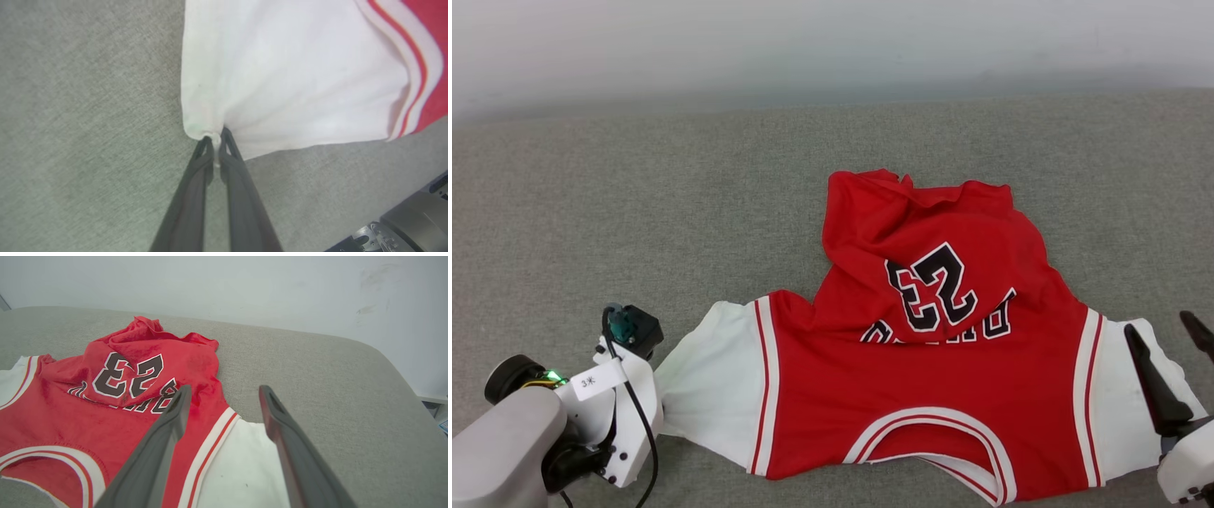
Could you estimate how far pixel (x=194, y=105) is from the camera, in metres?
0.094 metres.
Could you estimate how far the white sleeve seen at (x=298, y=77) is from the camera, in metres?
0.094 metres.
Could you estimate how far pixel (x=100, y=57) is from the camera, in metres?
0.088 metres.
Could you estimate how far pixel (x=59, y=147) is from the camera, in metres?
0.097 metres.
Could you estimate how far pixel (x=304, y=238) is from the camera, in metres?
0.127 metres.
Could you estimate how far pixel (x=290, y=127) is from the camera, in metres?
0.102 metres.
Can you measure the white sleeve seen at (x=298, y=77) to pixel (x=100, y=57), in metres?
0.106 metres.
Could you check if pixel (x=275, y=75) is closer to the camera than 0.05 metres?
No.
